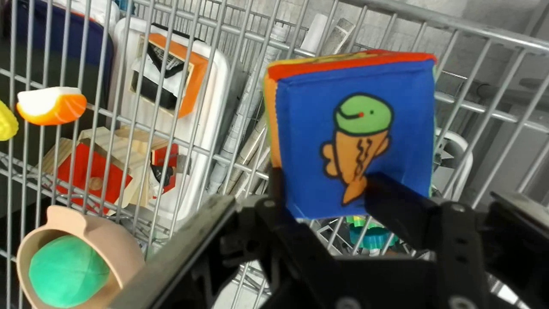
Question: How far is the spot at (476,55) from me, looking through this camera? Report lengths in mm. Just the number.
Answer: 849

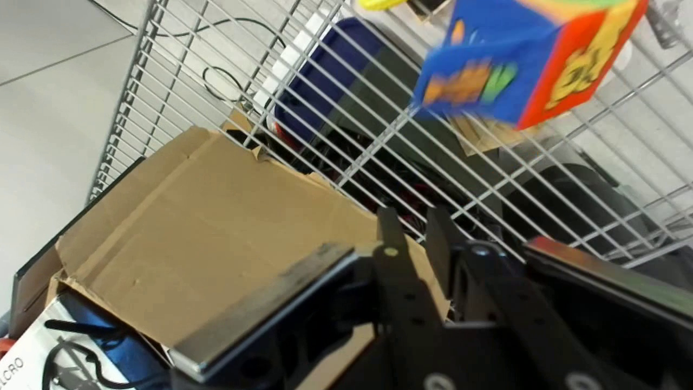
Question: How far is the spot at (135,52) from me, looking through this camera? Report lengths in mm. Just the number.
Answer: 433

